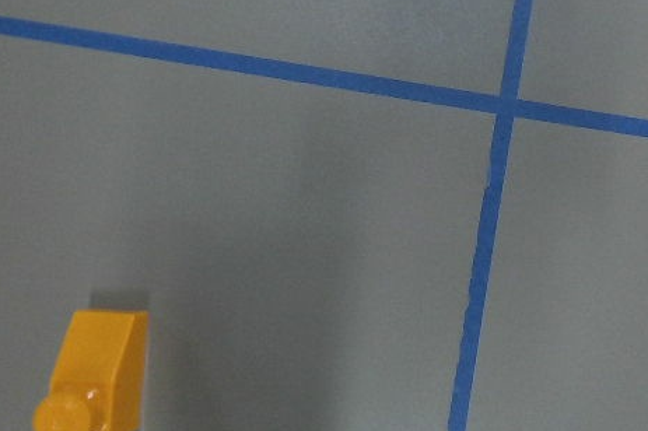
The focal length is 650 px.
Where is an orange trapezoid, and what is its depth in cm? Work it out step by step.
Pixel: (93, 381)
Endpoints: (52, 377), (144, 385)
Span in pixels = √((144 - 52)² + (385 - 377)²) = 92 px
Real span ≈ 4.5 cm
Depth = focal length · real span / span in pixels = 650 · 4.5 / 92 = 31.8 cm
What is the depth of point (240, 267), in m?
0.349
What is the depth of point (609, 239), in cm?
35.5
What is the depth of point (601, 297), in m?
0.354
